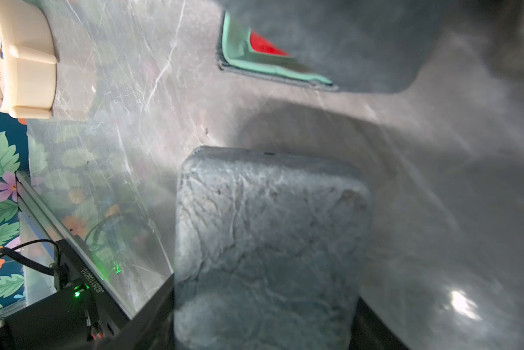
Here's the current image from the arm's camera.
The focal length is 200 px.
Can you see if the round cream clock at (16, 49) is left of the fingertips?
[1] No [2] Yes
2
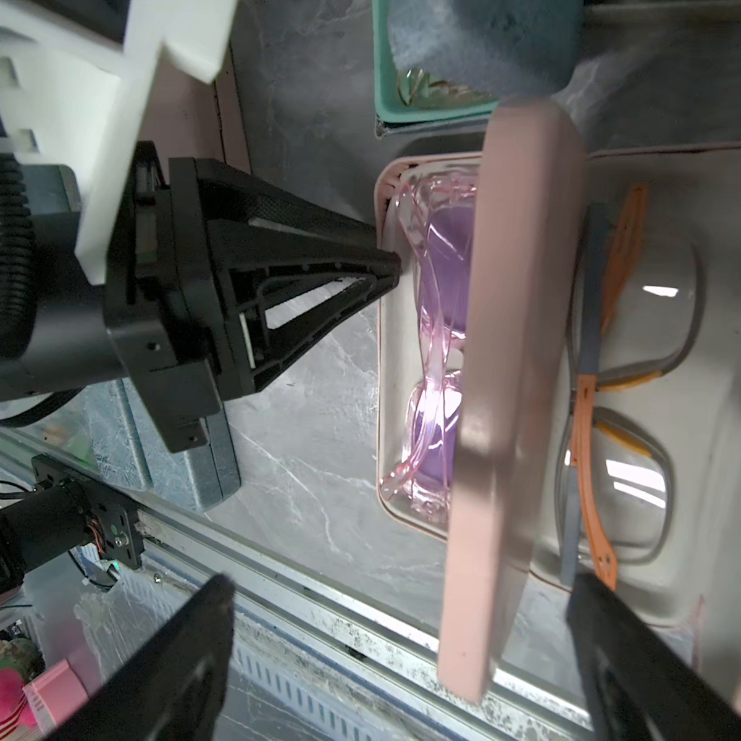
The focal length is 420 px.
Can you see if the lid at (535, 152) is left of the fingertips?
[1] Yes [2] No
2
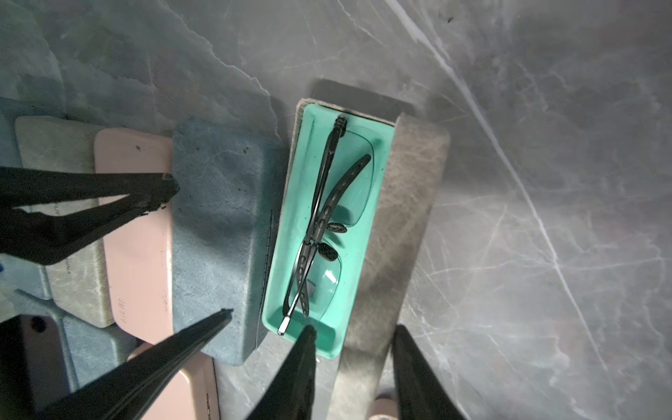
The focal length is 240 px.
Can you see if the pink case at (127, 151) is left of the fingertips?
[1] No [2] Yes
2
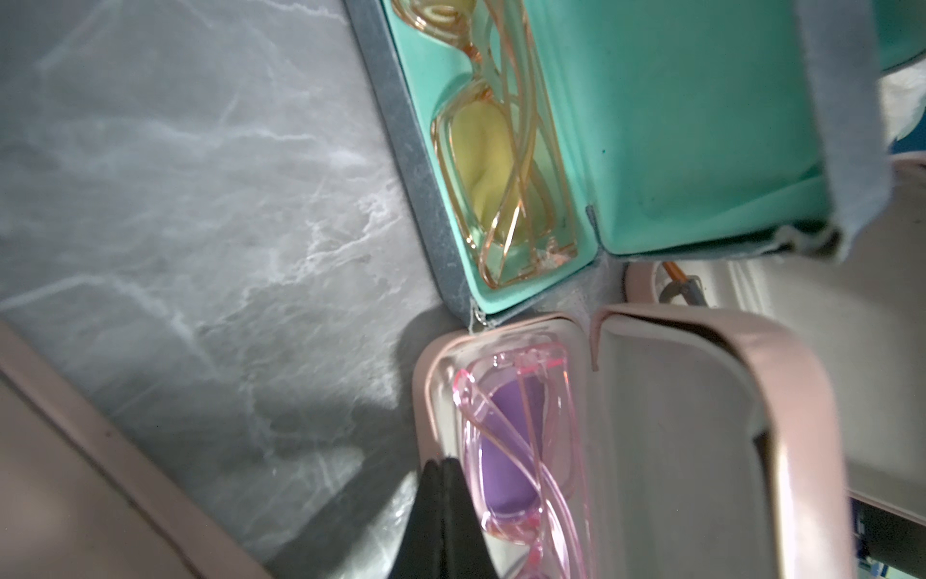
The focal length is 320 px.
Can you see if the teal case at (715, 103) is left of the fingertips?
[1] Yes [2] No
2
